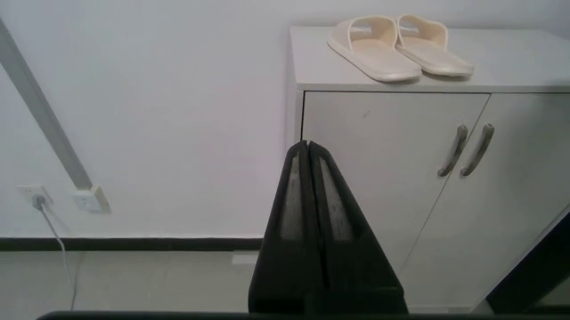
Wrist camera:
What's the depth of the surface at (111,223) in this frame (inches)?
32.9 inches
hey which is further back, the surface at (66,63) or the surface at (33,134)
the surface at (33,134)
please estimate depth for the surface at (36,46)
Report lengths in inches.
21.1 inches
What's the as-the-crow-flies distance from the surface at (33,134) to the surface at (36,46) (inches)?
8.4 inches
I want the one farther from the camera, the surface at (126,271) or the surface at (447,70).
the surface at (126,271)
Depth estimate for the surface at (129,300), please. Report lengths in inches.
31.9 inches
